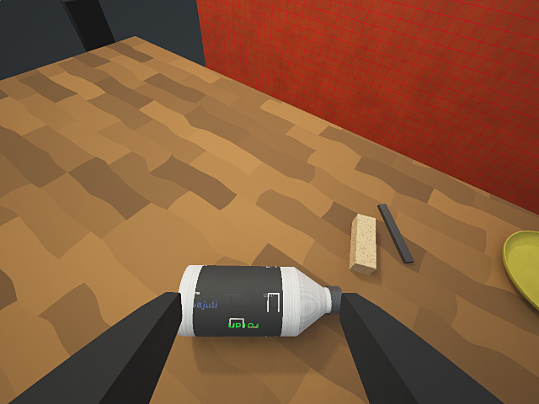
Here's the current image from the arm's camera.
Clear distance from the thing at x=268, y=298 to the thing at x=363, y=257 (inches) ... 1.8in
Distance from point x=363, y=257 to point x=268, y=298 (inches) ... 5.8in
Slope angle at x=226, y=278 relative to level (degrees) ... 21°
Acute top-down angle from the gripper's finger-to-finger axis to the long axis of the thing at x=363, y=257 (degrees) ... 75°
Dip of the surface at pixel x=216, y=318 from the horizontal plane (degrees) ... 42°
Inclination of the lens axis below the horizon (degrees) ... 54°
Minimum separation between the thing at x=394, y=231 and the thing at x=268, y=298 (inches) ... 4.9in
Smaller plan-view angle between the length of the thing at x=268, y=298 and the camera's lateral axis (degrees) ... 0°
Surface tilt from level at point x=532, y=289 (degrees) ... 0°
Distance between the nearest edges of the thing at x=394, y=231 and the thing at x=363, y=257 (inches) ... 1.1in
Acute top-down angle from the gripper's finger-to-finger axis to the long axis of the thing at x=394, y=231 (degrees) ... 84°
